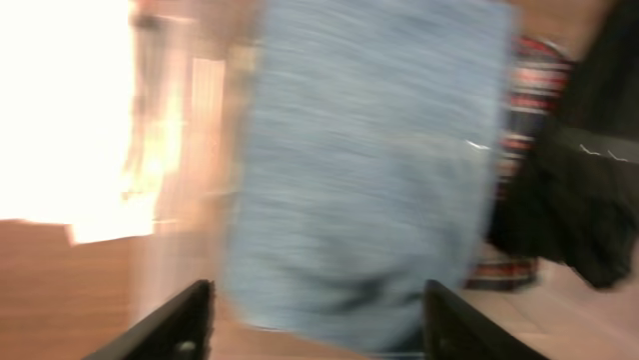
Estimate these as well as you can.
- Report the horizontal and vertical correction that brings the gripper in line with the blue garment @ <375, 116>. (in cm) Format: JSON Use signs: + is left and down.
- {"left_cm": -3.2, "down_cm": -2.3}
- The distance from the gripper fingertips to the plaid garment @ <504, 271> is what (cm)? Format: JSON
- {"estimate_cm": 24.3}
- Should the end effector go left or right so it's aligned with the black garment @ <566, 215>? Format: JSON
- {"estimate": "right"}
- How far past the fingertips, in the pointing direction, is the blue garment @ <375, 116> (cm)? Format: JSON
- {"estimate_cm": 11.3}
- With 5 cm more along my pointing direction, would I still be short of the black garment @ <566, 215>? Format: JSON
- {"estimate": true}
